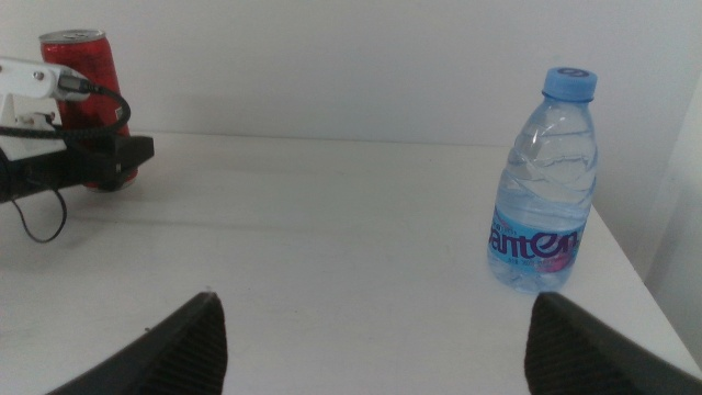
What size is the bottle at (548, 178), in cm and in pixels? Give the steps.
Physical span ~ 16.5 cm
Endpoints: (521, 291), (576, 69)
Span in pixels = sqrt((576 - 521)**2 + (291 - 69)**2) = 229 px
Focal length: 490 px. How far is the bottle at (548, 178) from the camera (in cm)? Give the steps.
Distance from the camera = focal length * physical span / span in pixels = 490 * 16.5 / 229 = 35.3 cm
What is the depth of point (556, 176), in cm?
34.3
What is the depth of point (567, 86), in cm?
32.2
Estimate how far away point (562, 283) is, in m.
0.39
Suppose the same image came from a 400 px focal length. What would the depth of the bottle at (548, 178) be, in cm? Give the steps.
Distance from the camera = focal length * physical span / span in pixels = 400 * 16.5 / 229 = 28.8 cm
